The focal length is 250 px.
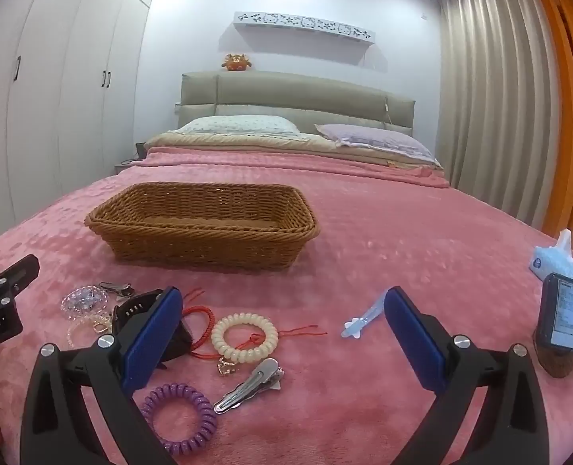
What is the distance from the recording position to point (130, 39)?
119.1cm

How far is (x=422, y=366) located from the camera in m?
0.067

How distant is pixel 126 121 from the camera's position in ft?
5.128

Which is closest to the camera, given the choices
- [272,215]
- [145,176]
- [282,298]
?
[282,298]

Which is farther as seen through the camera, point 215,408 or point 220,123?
point 220,123

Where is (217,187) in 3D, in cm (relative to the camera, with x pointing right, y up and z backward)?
(-11.4, 7.4, -39.3)

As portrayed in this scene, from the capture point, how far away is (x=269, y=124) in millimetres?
1218

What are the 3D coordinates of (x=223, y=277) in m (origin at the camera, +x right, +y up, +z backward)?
(-0.069, -0.050, -0.263)

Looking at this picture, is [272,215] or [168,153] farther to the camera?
[168,153]

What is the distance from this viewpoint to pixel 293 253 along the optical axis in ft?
0.899

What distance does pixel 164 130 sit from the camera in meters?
1.764

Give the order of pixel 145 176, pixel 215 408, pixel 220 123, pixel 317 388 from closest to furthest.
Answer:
pixel 215 408 → pixel 317 388 → pixel 145 176 → pixel 220 123

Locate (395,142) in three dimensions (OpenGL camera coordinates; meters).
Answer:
(0.646, 0.525, -1.276)

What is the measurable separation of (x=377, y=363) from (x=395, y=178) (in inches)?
41.39

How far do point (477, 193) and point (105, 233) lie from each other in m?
2.161

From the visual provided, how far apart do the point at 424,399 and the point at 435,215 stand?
1.870 feet

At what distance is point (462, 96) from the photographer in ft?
4.844

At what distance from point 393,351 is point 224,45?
2.194 m

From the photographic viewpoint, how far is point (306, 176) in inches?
33.50

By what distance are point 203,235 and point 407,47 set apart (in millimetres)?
2523

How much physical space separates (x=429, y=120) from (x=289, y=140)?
1677 millimetres

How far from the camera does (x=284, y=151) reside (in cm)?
118.2
